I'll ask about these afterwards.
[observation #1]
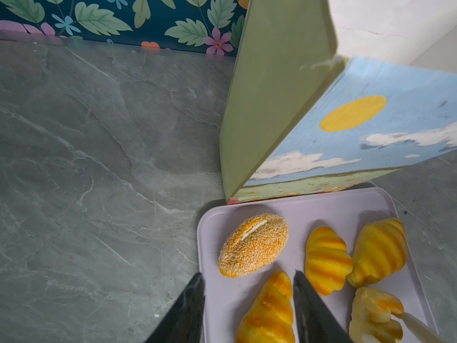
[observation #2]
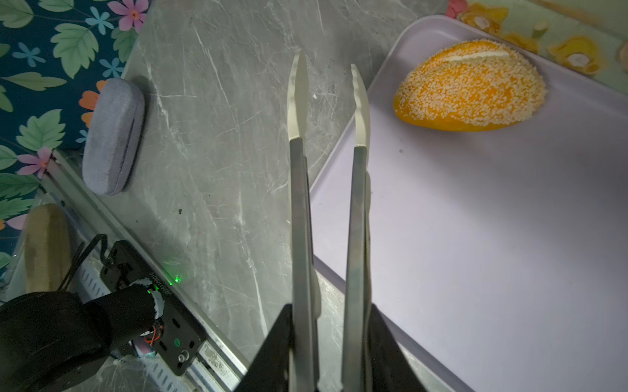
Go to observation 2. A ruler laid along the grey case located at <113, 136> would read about 0.161 meters.
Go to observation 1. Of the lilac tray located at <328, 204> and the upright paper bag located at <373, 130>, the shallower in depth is the upright paper bag.
